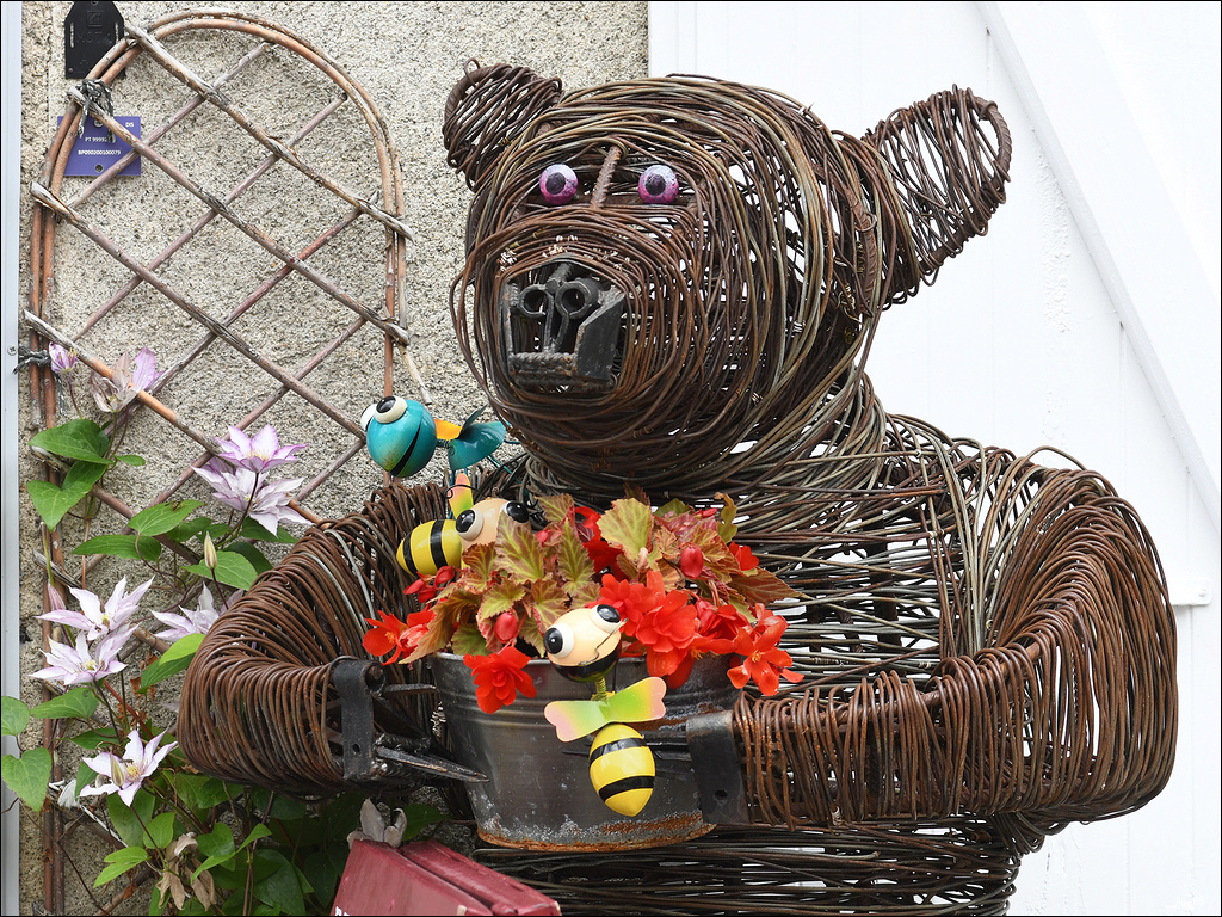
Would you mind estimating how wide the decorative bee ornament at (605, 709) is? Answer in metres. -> 0.11
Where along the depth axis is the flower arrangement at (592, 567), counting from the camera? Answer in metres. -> 1.64
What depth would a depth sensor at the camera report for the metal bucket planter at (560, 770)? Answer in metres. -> 1.62
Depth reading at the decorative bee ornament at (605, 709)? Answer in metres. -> 1.57
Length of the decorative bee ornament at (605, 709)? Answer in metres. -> 0.19
